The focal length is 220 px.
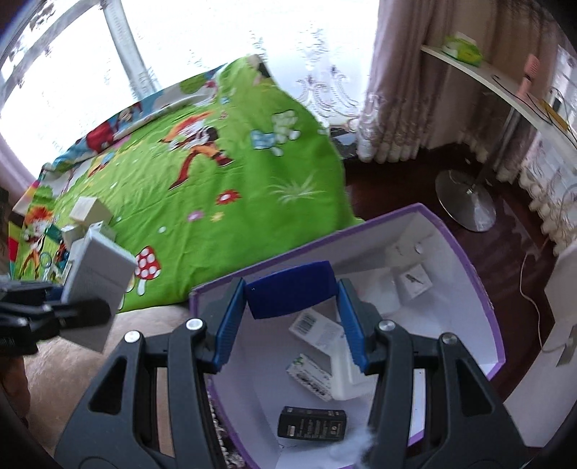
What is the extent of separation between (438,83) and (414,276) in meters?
0.940

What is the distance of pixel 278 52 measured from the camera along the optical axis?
1.990 feet

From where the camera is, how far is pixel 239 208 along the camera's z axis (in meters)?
0.279

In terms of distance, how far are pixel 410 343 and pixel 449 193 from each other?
3.988 feet

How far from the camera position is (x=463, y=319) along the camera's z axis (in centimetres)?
20.8

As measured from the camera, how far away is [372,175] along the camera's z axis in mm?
1073

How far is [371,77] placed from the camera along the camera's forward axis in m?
0.708

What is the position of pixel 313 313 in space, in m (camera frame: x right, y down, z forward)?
(0.028, 0.111, 0.264)

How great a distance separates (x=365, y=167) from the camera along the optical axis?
1.100m

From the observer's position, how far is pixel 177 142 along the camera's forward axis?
400 millimetres

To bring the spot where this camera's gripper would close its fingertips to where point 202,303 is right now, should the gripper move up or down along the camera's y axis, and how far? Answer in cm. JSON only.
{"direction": "down", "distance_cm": 5.0}

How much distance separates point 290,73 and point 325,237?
29.77 inches

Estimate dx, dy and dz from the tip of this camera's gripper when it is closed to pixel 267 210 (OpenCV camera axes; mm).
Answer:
(-32, -55, 143)

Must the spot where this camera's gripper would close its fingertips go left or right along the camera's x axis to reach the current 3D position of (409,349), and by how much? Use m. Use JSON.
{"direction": "right", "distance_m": 0.040}

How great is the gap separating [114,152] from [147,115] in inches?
5.81

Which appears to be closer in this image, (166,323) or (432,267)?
(166,323)

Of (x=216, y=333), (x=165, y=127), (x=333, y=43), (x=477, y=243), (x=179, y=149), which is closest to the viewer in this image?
(x=216, y=333)

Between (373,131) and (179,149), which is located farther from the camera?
(373,131)

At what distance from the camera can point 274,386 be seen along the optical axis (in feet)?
0.791

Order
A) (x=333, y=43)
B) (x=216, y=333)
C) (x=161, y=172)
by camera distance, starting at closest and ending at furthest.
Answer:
(x=216, y=333) < (x=161, y=172) < (x=333, y=43)

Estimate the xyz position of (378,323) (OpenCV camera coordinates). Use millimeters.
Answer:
(35, 39, 78)

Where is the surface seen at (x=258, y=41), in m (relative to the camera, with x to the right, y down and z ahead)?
(-0.109, -0.593, 0.528)

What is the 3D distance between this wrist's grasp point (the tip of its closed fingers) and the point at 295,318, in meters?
0.169

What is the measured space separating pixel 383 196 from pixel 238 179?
869 millimetres

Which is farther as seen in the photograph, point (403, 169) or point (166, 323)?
point (403, 169)

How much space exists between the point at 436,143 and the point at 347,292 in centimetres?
135.4

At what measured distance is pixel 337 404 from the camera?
0.731 ft
